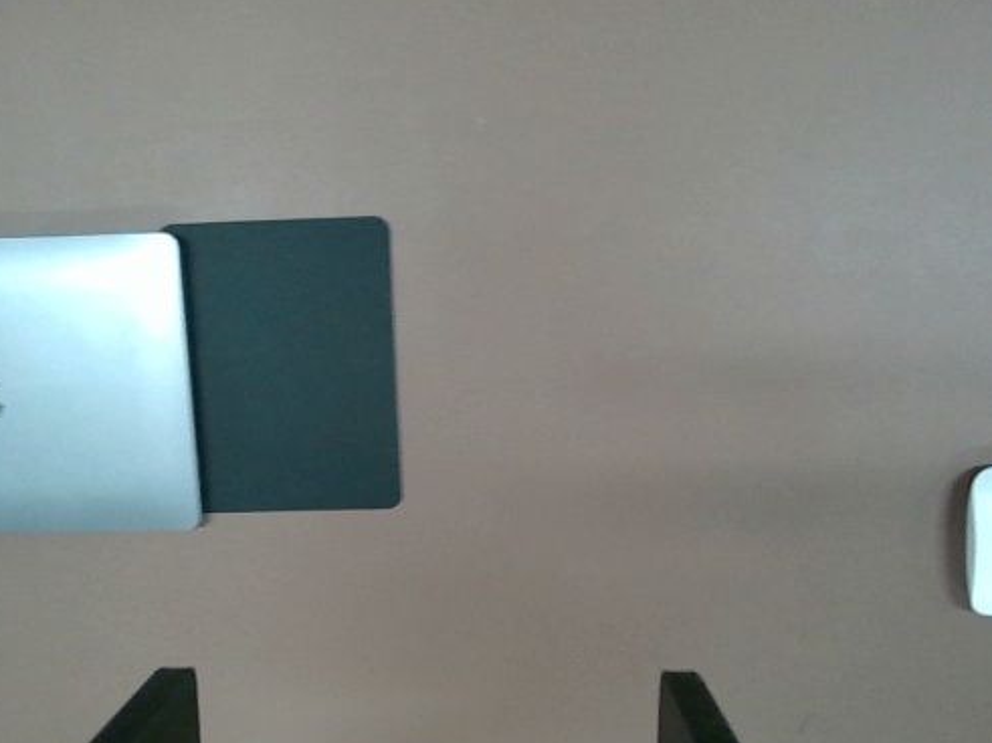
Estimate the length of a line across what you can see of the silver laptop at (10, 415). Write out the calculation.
Actual size ~ 21.0 cm
Opposite edges: (7, 239), (13, 531)
Apparent size = sqrt((13 - 7)**2 + (531 - 239)**2) = 292 px
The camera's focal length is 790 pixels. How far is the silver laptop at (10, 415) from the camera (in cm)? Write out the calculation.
Distance from the camera = focal length * actual size / apparent size = 790 * 21.0 / 292 = 56.8 cm
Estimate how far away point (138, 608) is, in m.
0.585
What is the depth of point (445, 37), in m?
0.519
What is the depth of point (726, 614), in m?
0.581
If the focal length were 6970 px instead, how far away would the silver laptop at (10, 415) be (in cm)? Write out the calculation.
Distance from the camera = focal length * actual size / apparent size = 6970 * 21.0 / 292 = 501.3 cm
